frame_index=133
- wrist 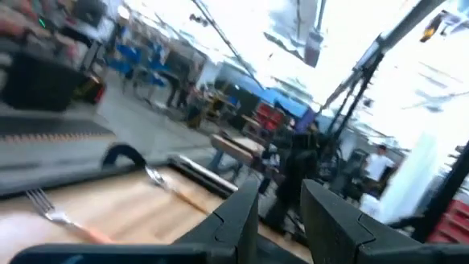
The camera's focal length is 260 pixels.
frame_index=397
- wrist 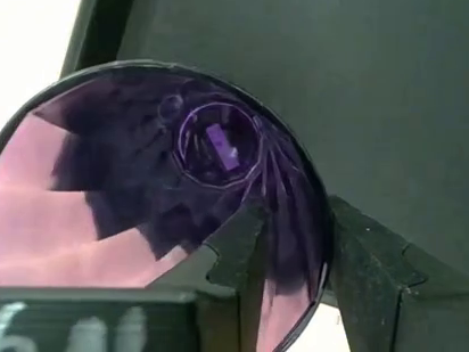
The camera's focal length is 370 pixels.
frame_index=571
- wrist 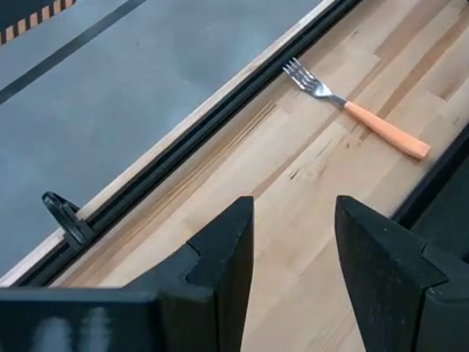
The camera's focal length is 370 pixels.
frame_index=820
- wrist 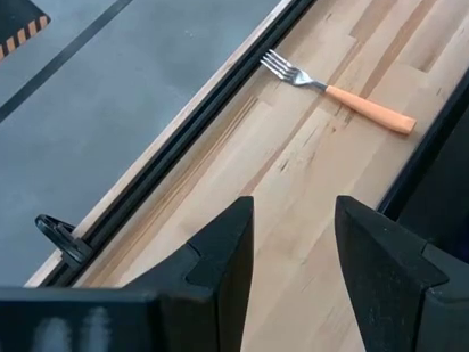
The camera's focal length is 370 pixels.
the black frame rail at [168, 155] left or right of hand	Left
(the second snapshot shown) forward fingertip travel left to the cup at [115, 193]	1.5 centimetres
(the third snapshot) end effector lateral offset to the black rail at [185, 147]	Left: 10.6 centimetres
